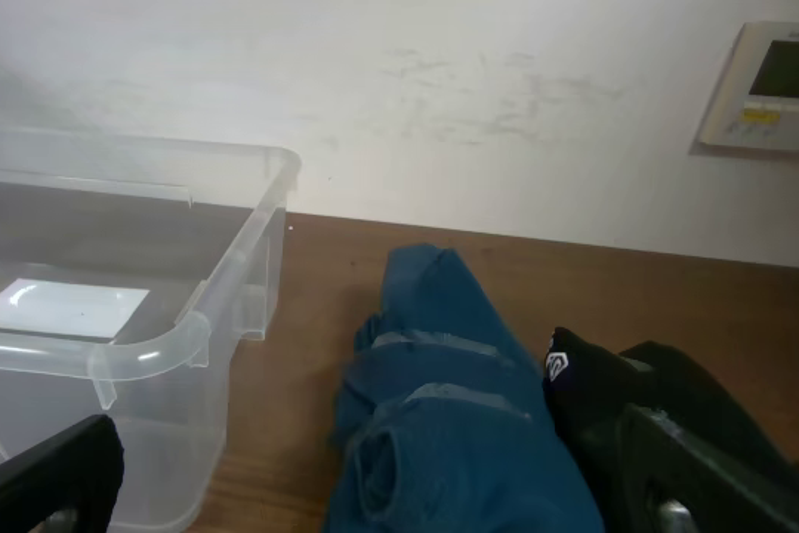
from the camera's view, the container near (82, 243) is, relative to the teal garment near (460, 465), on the left.
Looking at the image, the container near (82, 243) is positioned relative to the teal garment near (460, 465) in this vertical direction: up.
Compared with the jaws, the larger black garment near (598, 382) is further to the right in the image.
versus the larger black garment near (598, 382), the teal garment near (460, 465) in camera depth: closer
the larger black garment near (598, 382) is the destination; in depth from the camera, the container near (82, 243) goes closer
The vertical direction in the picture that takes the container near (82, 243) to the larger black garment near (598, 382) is down.
